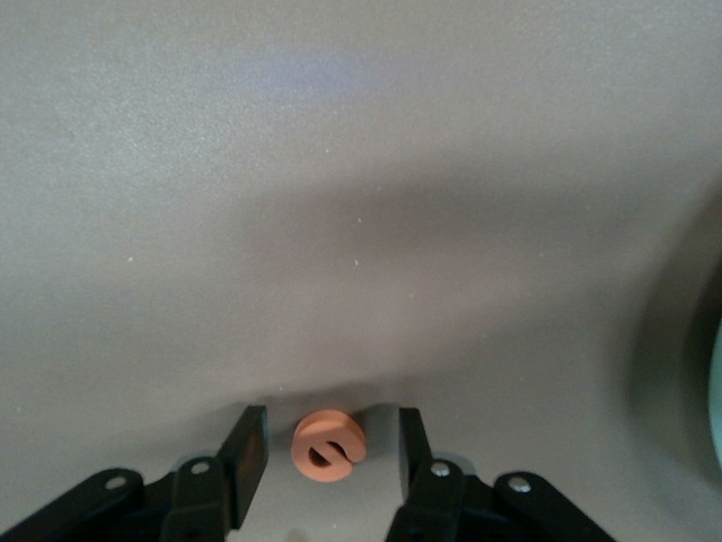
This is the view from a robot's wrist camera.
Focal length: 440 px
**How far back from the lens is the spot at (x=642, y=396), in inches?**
6.4 in

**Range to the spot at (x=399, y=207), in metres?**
0.145 m

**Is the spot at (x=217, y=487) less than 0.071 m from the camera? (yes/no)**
no

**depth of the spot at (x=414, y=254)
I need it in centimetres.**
14.9 cm

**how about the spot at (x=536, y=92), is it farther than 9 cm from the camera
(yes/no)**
yes

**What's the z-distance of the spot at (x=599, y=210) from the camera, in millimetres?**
147 mm

